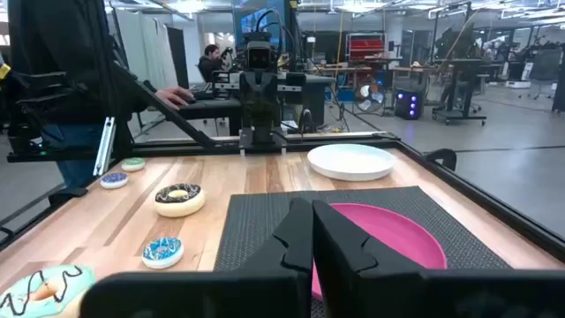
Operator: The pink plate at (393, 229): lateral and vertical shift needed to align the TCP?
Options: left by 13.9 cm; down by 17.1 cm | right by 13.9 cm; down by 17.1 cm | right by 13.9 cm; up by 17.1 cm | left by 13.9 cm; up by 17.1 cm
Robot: right by 13.9 cm; down by 17.1 cm
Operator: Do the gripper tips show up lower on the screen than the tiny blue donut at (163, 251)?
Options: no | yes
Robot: no
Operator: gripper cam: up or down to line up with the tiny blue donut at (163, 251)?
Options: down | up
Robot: down
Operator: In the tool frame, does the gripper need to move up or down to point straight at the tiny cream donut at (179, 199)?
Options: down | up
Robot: down
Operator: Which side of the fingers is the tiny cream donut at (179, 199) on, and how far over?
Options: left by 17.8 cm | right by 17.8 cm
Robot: left by 17.8 cm
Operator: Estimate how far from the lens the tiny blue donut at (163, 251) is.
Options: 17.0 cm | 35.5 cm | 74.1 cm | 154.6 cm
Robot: 35.5 cm
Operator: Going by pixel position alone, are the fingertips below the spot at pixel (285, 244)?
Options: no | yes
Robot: no
